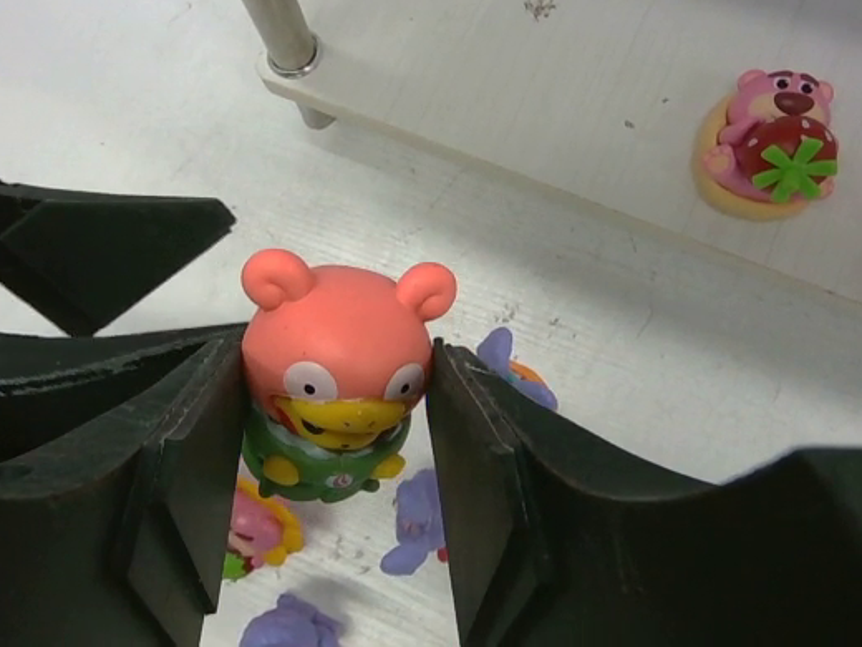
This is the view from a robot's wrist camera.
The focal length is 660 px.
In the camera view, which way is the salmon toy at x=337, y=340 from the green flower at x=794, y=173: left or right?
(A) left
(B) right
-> A
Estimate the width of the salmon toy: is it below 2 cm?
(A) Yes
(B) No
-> B
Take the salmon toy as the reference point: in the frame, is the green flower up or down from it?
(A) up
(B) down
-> A
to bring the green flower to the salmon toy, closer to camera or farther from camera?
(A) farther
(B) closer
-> B
